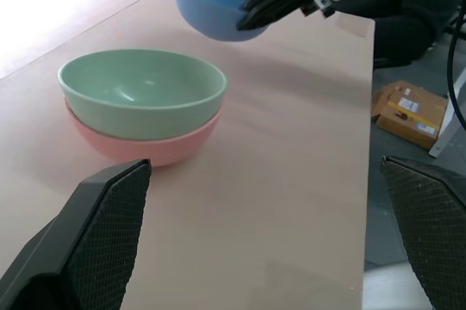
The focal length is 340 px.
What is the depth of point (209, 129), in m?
0.277
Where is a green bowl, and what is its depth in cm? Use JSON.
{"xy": [142, 91], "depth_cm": 32.5}
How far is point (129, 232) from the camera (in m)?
0.082
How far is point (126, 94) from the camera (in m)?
0.319
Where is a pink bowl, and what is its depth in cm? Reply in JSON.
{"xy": [146, 144], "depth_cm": 24.5}
